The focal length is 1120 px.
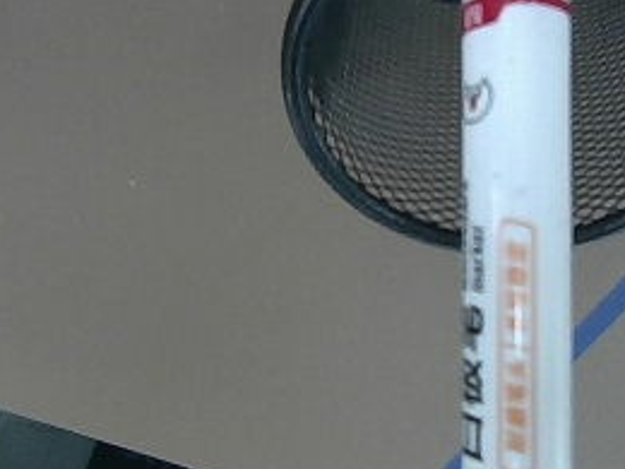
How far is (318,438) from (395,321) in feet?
0.307

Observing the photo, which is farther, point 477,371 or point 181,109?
point 181,109

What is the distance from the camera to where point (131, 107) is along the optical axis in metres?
0.373

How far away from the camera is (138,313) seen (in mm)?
455

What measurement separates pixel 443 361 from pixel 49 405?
0.589 feet

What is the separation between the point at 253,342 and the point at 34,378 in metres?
0.102

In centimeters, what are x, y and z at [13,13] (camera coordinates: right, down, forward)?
(-9.0, -6.7, 35.0)

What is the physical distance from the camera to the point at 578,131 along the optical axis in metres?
0.257

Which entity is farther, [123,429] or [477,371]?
[123,429]

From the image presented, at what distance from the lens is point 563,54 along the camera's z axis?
137mm

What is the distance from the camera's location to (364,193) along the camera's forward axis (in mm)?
239

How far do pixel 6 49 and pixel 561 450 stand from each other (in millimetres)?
273

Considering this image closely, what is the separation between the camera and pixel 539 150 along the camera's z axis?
0.440ft

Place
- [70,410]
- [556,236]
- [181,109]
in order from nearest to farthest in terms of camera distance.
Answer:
1. [556,236]
2. [181,109]
3. [70,410]

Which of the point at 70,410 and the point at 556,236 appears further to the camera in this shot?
the point at 70,410

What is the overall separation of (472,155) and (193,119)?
0.245m

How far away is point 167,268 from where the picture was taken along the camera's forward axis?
16.98 inches

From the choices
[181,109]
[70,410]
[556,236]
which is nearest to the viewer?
[556,236]

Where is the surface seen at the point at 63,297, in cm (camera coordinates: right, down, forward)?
(-9.7, 2.5, 45.2)

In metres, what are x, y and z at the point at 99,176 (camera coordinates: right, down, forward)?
(-0.073, -0.020, 0.398)

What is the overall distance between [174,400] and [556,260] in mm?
380

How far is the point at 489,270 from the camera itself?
0.134 metres

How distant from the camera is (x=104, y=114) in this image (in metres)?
0.376
